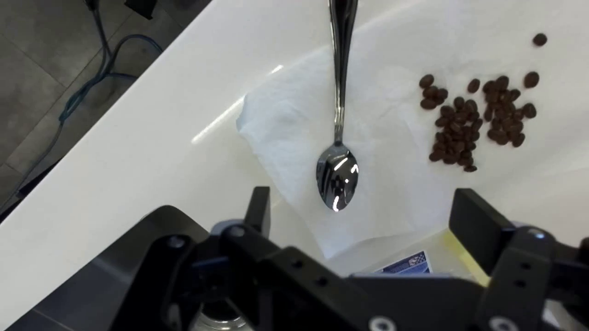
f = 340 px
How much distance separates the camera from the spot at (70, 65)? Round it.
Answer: I'd say 122 cm.
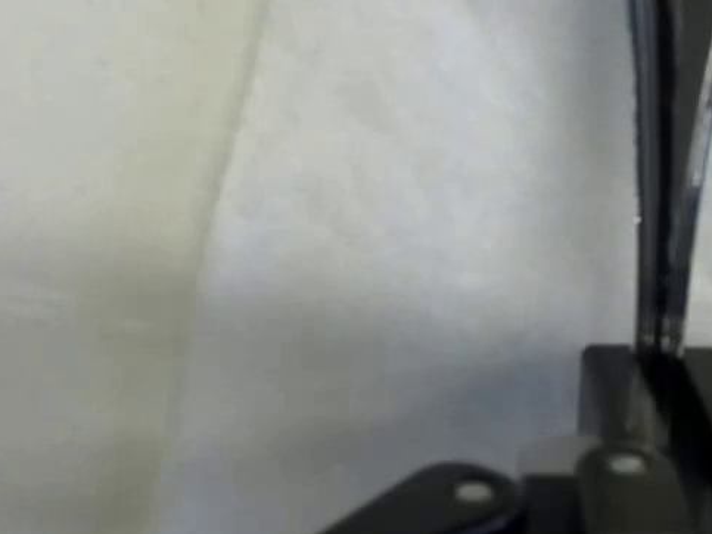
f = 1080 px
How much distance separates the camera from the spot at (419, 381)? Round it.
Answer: I'd say 19 cm.
